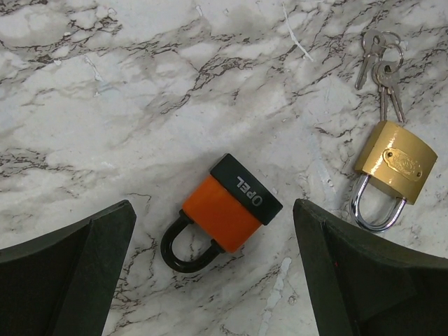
If the key at (374,40) tows the padlock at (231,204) behind it, which way is the pair heading in the image, left or right?

Right

After mirroring the image horizontally, which of the two has the smaller x coordinate, the padlock or the key at (374,40)?

The key

